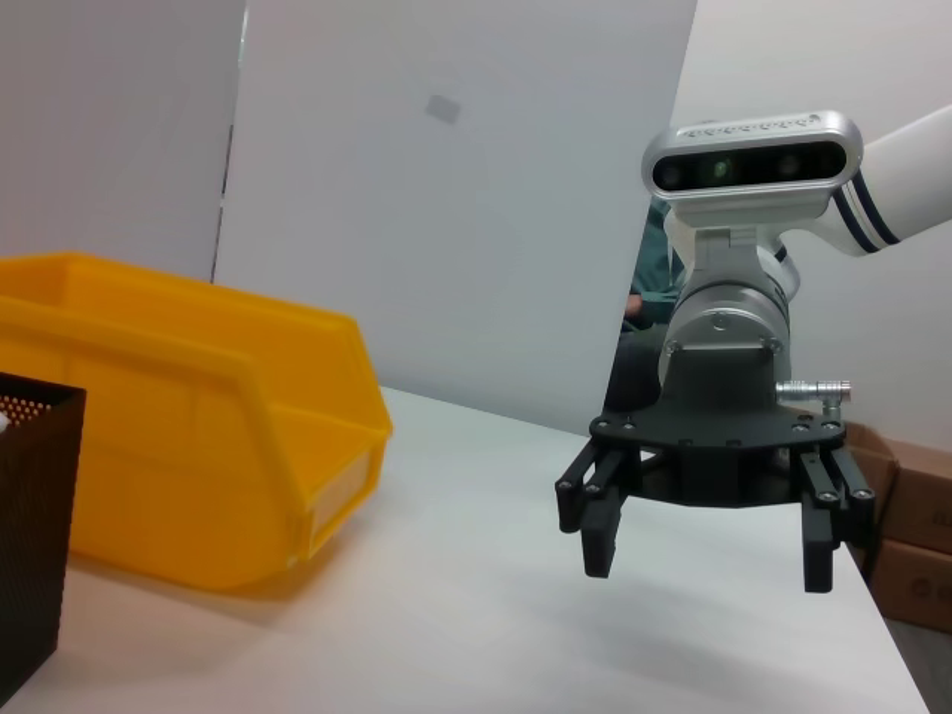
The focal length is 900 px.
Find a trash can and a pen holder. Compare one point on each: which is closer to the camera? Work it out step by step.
Trash can: at (180, 432), depth ~ 41.0 cm
Pen holder: at (27, 521), depth ~ 31.4 cm
Compare the depths: 31.4 < 41.0
Answer: pen holder
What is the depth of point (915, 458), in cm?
263.3
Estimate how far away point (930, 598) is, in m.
2.519
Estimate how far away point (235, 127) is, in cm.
88.0
